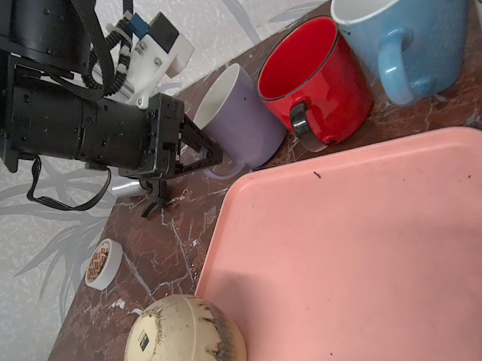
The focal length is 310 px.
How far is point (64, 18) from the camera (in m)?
0.218
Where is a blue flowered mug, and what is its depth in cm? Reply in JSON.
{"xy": [400, 2], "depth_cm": 19.7}
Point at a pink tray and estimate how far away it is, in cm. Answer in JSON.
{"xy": [354, 268], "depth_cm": 25.1}
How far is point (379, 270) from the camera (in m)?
0.236
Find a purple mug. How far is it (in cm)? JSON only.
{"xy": [234, 117], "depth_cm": 33.1}
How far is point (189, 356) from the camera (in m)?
0.242
